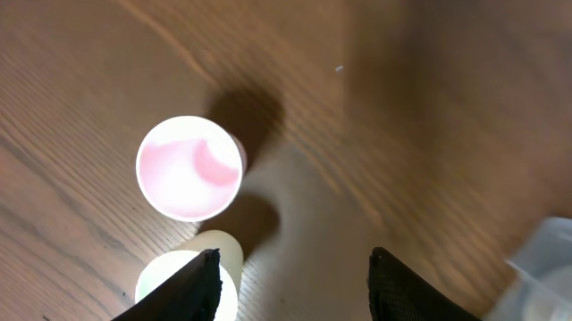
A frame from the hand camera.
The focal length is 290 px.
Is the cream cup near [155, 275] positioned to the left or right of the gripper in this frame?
Left

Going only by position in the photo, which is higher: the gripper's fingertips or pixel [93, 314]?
The gripper's fingertips

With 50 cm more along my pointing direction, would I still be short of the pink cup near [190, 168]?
No

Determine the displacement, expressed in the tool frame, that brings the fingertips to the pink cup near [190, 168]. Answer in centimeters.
Left: 9.8 cm, down: 6.3 cm, forward: 18.8 cm

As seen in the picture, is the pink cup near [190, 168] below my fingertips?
No

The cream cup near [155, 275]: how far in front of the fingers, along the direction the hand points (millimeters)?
Approximately 91 mm

